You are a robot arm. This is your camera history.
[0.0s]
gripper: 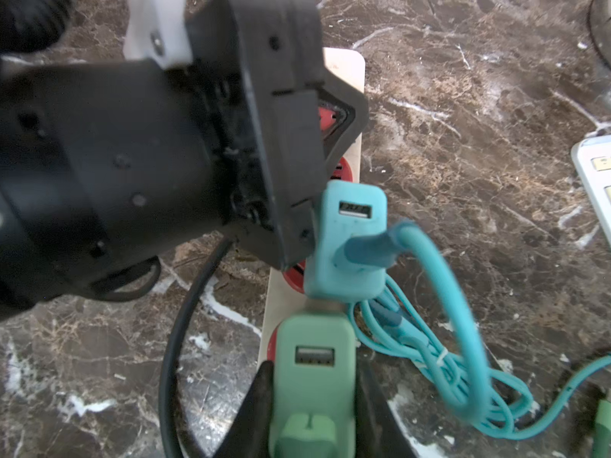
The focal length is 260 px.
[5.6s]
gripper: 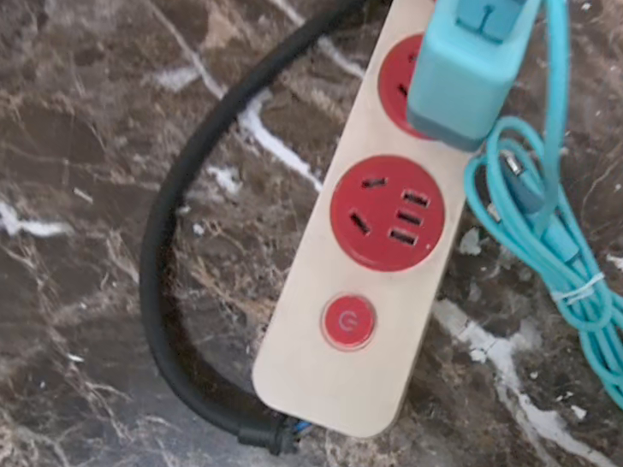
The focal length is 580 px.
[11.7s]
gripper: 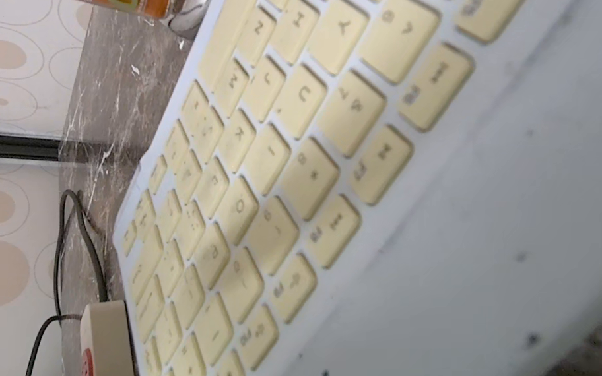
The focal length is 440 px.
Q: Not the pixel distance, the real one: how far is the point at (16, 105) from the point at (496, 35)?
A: about 0.787 m
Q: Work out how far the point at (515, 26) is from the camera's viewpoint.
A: about 0.076 m
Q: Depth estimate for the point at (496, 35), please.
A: about 0.078 m
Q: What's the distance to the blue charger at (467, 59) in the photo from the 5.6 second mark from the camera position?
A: about 0.147 m
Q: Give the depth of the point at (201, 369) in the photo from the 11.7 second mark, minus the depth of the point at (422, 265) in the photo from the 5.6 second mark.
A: -0.058 m
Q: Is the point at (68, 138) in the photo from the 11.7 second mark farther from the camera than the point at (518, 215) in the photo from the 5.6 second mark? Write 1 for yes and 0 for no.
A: 1
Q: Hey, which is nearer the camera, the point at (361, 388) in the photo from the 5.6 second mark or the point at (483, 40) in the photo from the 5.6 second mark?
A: the point at (483, 40) in the photo from the 5.6 second mark
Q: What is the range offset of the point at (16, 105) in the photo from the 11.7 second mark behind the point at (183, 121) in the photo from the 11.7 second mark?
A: about 0.517 m
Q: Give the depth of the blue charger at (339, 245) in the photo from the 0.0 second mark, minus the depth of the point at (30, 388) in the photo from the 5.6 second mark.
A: -0.131 m
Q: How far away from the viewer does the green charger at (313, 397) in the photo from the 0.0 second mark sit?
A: about 0.077 m
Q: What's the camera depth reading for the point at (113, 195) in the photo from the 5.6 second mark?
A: about 0.236 m
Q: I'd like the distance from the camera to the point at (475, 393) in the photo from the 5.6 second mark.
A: about 0.196 m
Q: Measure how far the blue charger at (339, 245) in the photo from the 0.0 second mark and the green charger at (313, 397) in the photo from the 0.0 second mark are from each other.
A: about 0.045 m
